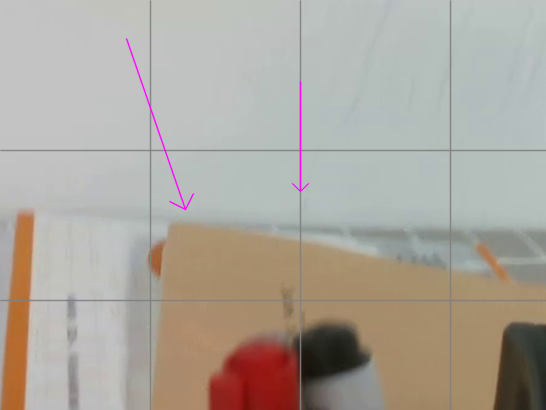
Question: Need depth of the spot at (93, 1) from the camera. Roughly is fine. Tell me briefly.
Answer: About 34 cm.

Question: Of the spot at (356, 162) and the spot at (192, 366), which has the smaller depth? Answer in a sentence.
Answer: The spot at (192, 366) is nearer the lens.

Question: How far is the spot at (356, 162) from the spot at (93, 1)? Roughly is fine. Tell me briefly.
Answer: Just about 18 cm.

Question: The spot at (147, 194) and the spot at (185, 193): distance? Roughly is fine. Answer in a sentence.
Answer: It comes to 2 cm.

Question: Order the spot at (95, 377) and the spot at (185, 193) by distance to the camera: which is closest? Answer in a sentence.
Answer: It looks like the spot at (95, 377) is nearer.

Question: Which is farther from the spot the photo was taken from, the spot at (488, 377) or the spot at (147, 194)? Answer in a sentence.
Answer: The spot at (147, 194) is the more distant one.

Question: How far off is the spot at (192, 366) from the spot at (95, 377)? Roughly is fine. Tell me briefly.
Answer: About 4 cm.

